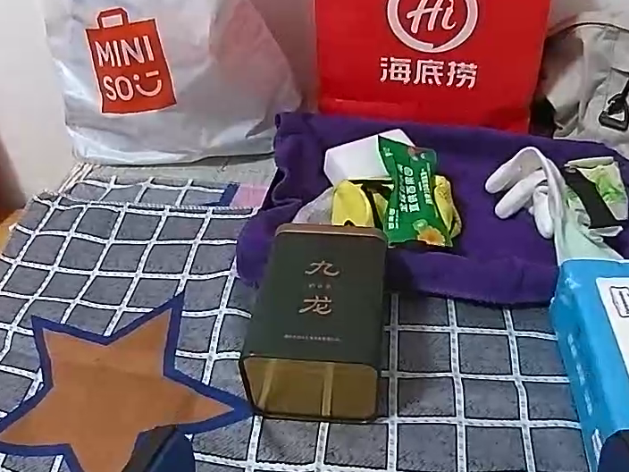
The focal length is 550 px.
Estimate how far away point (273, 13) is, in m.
0.580
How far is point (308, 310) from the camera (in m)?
0.317
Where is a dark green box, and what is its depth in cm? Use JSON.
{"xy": [316, 325], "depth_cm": 30.8}
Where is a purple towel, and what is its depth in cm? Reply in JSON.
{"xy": [494, 264], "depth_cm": 39.5}
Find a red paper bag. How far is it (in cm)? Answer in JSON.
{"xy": [432, 13], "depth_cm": 47.2}
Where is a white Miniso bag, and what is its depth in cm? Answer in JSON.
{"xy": [146, 21], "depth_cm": 39.1}
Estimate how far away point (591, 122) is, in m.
0.542
